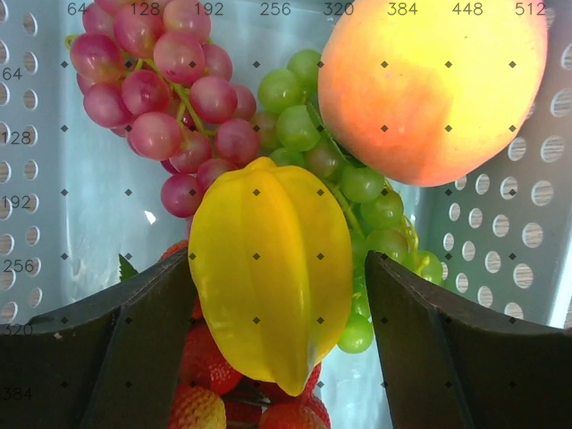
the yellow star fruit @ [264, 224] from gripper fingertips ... 5.8 centimeters.
